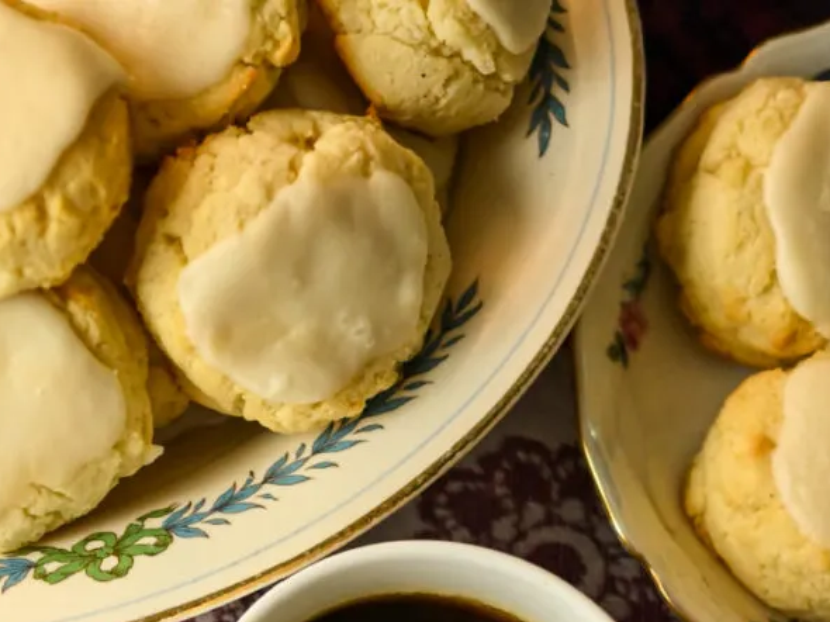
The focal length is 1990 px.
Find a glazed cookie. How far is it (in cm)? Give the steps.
Position in the image: (290, 265)
Edges: (201, 401), (383, 130)
Apparent span = sqrt((383 - 201)^2 + (401 - 130)^2) = 326 px
True span: about 5.7 cm
Distance from the camera = focal length * true span / apparent span = 1990 * 5.7 / 326 = 34.8 cm
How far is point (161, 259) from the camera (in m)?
0.349
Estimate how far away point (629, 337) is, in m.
0.400
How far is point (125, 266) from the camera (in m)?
0.366
